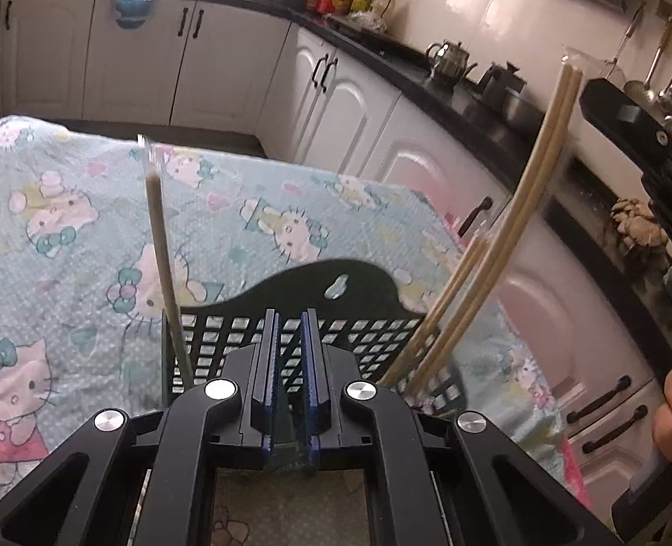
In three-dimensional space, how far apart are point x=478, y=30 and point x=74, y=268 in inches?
59.1
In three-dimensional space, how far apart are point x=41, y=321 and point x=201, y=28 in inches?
53.1
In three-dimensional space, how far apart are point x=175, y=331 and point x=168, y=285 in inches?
1.2
